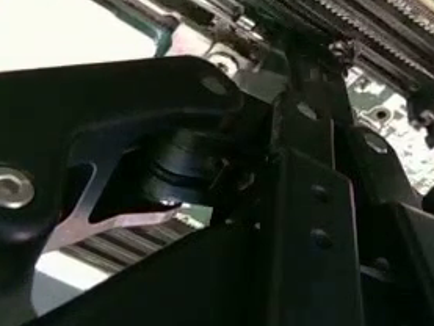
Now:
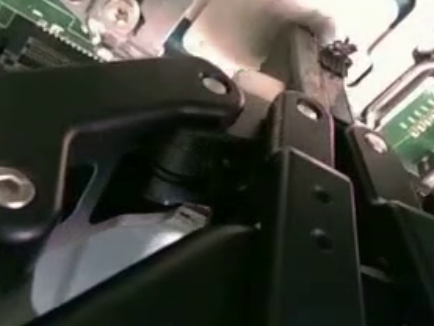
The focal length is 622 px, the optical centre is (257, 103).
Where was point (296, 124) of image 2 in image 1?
on the gripper
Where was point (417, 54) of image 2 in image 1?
hidden
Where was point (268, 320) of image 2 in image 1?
on the gripper
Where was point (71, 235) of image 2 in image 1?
on the gripper
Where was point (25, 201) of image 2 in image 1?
on the gripper
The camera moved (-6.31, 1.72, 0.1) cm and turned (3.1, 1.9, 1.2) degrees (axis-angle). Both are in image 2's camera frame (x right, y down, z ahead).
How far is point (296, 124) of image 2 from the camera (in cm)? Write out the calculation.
Same point in image 1: it moves with the camera, so can't triangulate
Depth ≈ 11.5 cm
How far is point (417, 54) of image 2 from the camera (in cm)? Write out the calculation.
Same point in image 1: hidden, so can't triangulate
Depth ≈ 15.8 cm
